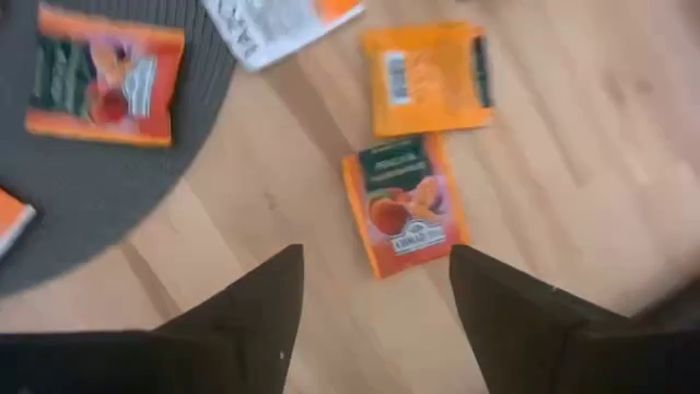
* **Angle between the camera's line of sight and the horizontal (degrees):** 85°
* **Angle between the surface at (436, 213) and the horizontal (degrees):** 2°
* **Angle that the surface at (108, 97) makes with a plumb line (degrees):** 87°
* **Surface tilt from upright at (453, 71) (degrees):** 88°
